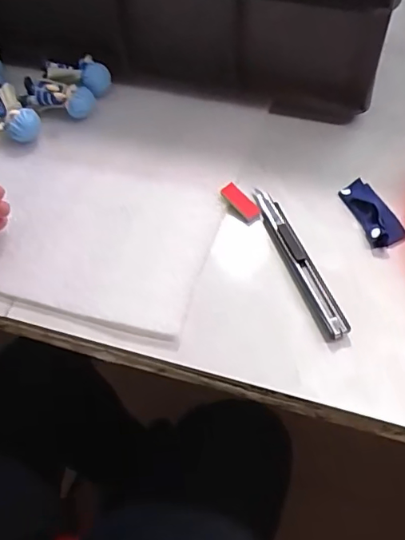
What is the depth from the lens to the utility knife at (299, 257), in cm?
38.9
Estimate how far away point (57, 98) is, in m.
0.465
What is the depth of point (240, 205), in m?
0.412
